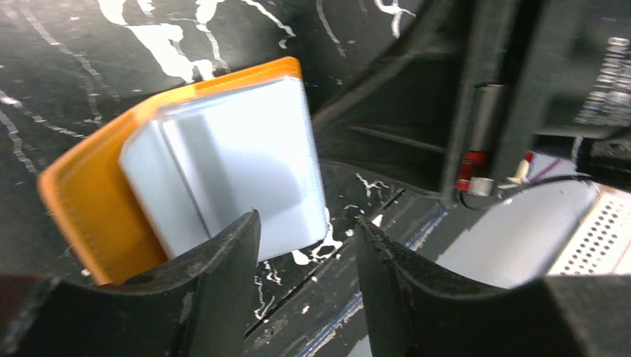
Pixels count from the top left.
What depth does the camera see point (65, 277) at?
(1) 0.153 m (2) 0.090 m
1
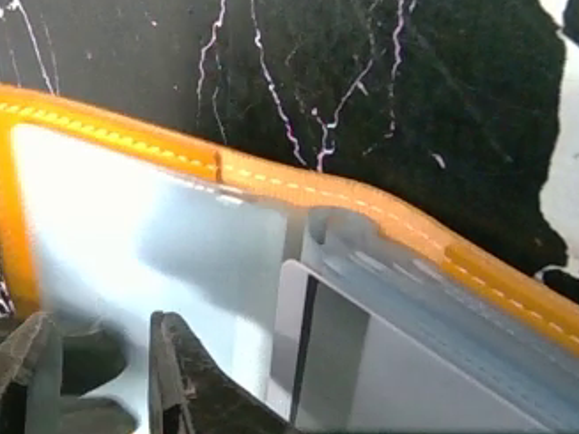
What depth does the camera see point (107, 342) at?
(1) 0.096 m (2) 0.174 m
2
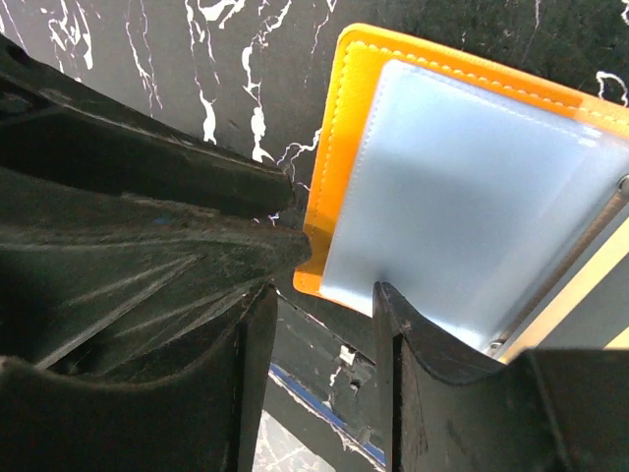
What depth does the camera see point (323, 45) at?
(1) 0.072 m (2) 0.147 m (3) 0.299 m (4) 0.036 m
2
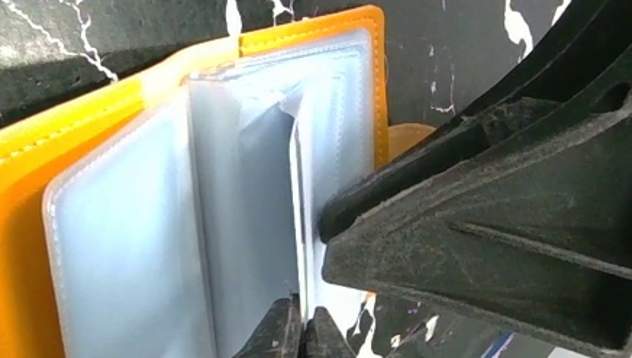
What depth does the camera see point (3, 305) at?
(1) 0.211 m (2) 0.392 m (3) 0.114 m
3
